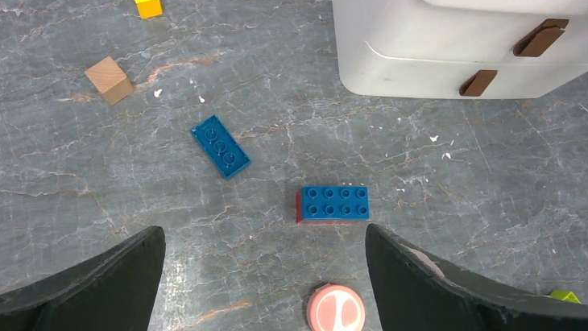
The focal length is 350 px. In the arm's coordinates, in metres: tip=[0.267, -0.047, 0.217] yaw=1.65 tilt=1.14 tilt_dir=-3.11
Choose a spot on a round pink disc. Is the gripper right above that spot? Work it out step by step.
Round pink disc: pixel (334, 305)
Going straight down, the gripper lands at: (244, 260)
Error right in the image ≈ 0.086 m
Error up in the image ≈ -0.043 m
Image right, in the arm's axes = (cos(yaw), sin(yaw)) = (cos(1.65), sin(1.65)) = (-0.079, 0.997)
Image up, in the arm's axes = (-sin(yaw), cos(yaw)) = (-0.997, -0.079)
Move = error right * image right + error up * image up = 0.086 * (-0.079, 0.997) + (-0.043) * (-0.997, -0.079) = (0.036, 0.089) m
Goal = tip + move = (0.267, -0.047) + (0.036, 0.089) = (0.303, 0.042) m
Distance to move = sqrt(0.036^2 + 0.089^2) = 0.096 m
Lined up (within 0.02 m)? 0.096 >= 0.02, so no
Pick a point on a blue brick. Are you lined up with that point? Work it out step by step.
Blue brick: pixel (211, 134)
Going straight down, the gripper lands at: (244, 260)
Error right in the image ≈ -0.036 m
Error up in the image ≈ 0.127 m
Image right, in the arm's axes = (cos(yaw), sin(yaw)) = (cos(1.65), sin(1.65)) = (-0.079, 0.997)
Image up, in the arm's axes = (-sin(yaw), cos(yaw)) = (-0.997, -0.079)
Move = error right * image right + error up * image up = -0.036 * (-0.079, 0.997) + 0.127 * (-0.997, -0.079) = (-0.124, -0.046) m
Goal = tip + move = (0.267, -0.047) + (-0.124, -0.046) = (0.143, -0.093) m
Distance to move = sqrt((-0.124)^2 + (-0.046)^2) = 0.132 m
Lined up (within 0.02 m)? 0.132 >= 0.02, so no
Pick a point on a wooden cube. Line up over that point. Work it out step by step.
Wooden cube: pixel (109, 80)
Going straight down, the gripper lands at: (244, 260)
Error right in the image ≈ -0.135 m
Error up in the image ≈ 0.173 m
Image right, in the arm's axes = (cos(yaw), sin(yaw)) = (cos(1.65), sin(1.65)) = (-0.079, 0.997)
Image up, in the arm's axes = (-sin(yaw), cos(yaw)) = (-0.997, -0.079)
Move = error right * image right + error up * image up = -0.135 * (-0.079, 0.997) + 0.173 * (-0.997, -0.079) = (-0.162, -0.148) m
Goal = tip + move = (0.267, -0.047) + (-0.162, -0.148) = (0.105, -0.195) m
Distance to move = sqrt((-0.162)^2 + (-0.148)^2) = 0.219 m
Already lined up (within 0.02 m)? 0.219 >= 0.02, so no
